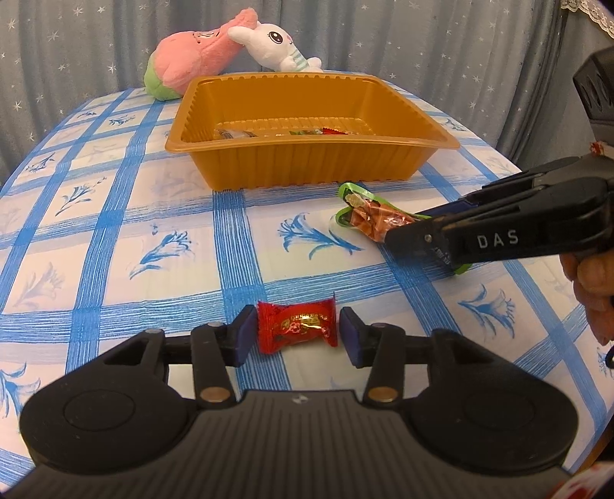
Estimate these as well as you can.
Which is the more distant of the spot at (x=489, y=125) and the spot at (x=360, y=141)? the spot at (x=489, y=125)
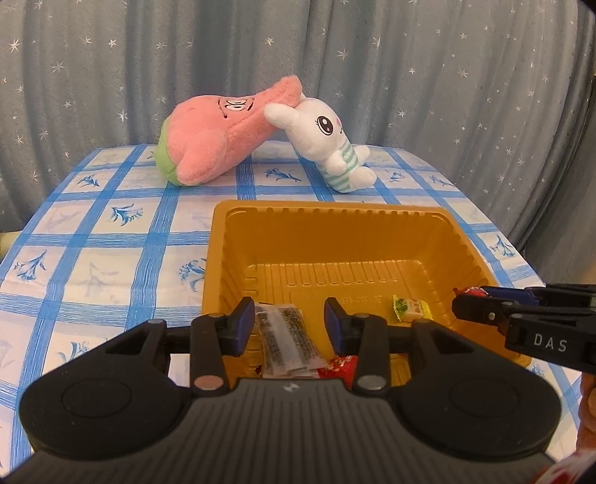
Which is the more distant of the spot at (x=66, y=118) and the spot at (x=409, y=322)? the spot at (x=66, y=118)
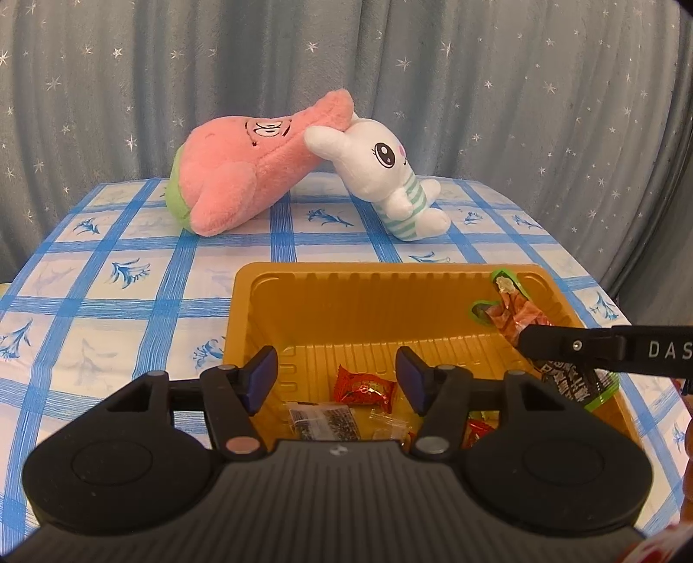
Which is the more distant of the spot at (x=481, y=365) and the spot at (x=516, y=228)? the spot at (x=516, y=228)
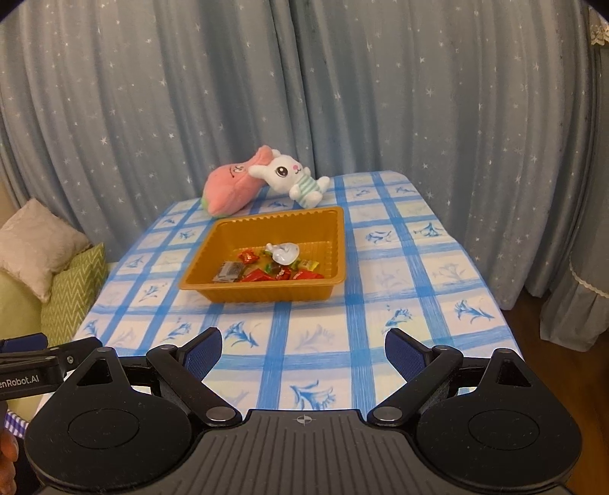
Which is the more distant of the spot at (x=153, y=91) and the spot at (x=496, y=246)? the spot at (x=496, y=246)
